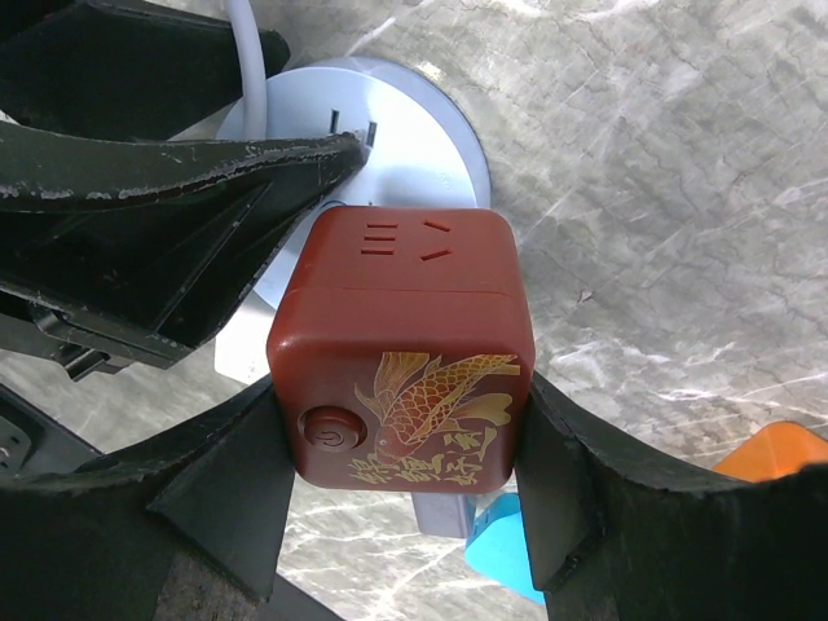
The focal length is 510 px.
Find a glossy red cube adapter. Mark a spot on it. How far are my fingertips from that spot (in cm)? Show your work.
Where the fingertips would meet: pixel (405, 371), depth ≈ 14.9 cm
Glossy red cube adapter: pixel (401, 346), depth ≈ 10.2 cm
Forward = object depth - fingertip depth = 10.2 - 14.9 = -4.7 cm
Right of the fingertips ≈ 0.1 cm
Down from the fingertips ≈ -1.1 cm
Distance = √(forward² + right² + down²) = √((-4.7)² + 0.1² + (-1.1)²) = 4.8 cm
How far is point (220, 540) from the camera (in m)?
0.086
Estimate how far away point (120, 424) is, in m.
0.323
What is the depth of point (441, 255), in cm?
12.4
